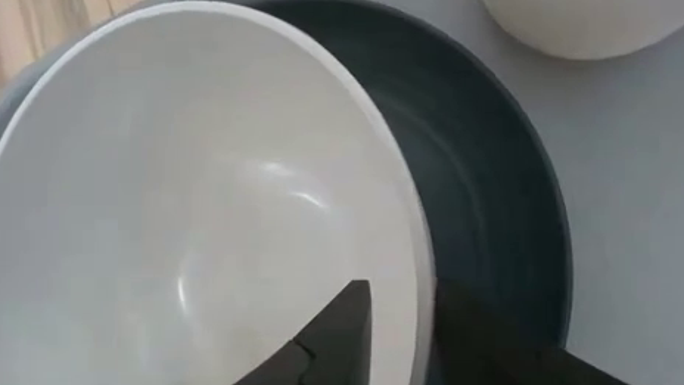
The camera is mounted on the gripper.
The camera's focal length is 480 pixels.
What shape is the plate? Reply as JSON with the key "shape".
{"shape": "round"}
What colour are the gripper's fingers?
Black
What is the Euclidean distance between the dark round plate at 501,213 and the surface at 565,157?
3.6 centimetres.
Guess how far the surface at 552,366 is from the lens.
6.4 centimetres.
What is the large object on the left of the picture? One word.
Bowl
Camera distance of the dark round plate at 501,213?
16.3 centimetres.
